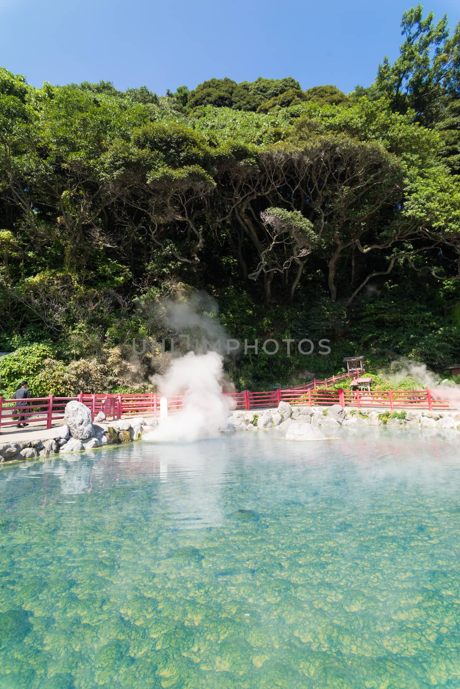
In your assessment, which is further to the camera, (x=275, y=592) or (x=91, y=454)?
(x=91, y=454)

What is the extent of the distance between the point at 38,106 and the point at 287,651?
22088 millimetres

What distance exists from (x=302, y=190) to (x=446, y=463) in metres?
15.1

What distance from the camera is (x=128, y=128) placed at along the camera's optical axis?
16031 mm

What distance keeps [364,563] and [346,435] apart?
27.0ft

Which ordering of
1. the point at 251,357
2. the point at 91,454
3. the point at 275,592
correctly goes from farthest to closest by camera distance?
the point at 251,357 > the point at 91,454 > the point at 275,592

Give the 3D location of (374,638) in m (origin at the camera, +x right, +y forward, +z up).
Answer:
(1.00, 2.49, -2.05)

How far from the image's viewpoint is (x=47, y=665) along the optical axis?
2297 mm

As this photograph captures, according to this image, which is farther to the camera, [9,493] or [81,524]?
[9,493]

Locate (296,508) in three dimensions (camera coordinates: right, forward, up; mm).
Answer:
(908, 4883, -2241)

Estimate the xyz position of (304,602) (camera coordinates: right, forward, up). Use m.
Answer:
(0.60, 2.90, -2.09)

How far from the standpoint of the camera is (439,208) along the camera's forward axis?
52.9 feet

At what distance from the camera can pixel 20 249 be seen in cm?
1625

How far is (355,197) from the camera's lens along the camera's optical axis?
58.7 ft

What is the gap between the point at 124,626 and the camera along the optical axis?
2.65 metres

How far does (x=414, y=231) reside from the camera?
17859 mm

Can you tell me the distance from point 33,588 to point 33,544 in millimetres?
930

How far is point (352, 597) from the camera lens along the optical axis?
2.94 m

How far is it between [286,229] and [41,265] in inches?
453

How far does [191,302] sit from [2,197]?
34.5 feet

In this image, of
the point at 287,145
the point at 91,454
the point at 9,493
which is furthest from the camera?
the point at 287,145

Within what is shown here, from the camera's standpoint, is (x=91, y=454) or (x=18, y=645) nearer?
(x=18, y=645)

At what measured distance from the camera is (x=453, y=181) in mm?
17438
